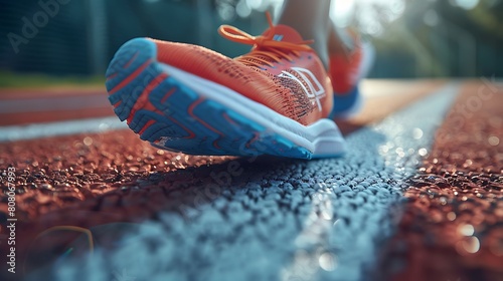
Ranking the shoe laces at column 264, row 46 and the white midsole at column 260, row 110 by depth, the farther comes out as the shoe laces.
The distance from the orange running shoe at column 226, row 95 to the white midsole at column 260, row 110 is four centimetres.
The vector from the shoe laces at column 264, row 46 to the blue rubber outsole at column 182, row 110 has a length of twenty-four centimetres.
